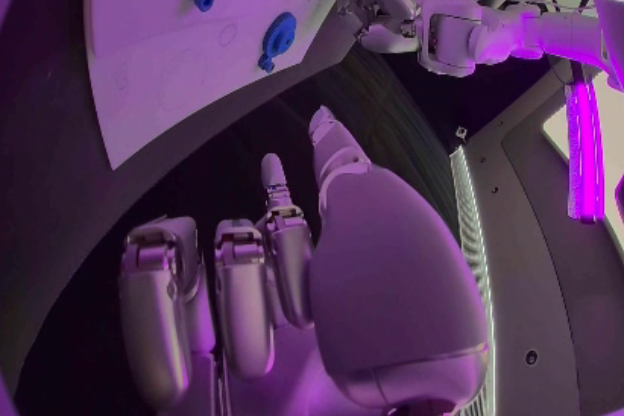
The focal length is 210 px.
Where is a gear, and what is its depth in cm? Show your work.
Pixel: (280, 38)
Edge pixels: (268, 54), (292, 17)
Apparent size = √((292 - 268)² + (54 - 17)²) = 44 px
Actual size ≈ 5.6 cm
Distance from the camera = focal length × actual size / apparent size = 210 × 5.6 / 44 = 26.7 cm
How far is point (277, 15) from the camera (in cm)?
23.1
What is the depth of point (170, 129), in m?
0.217
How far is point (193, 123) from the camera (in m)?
0.260
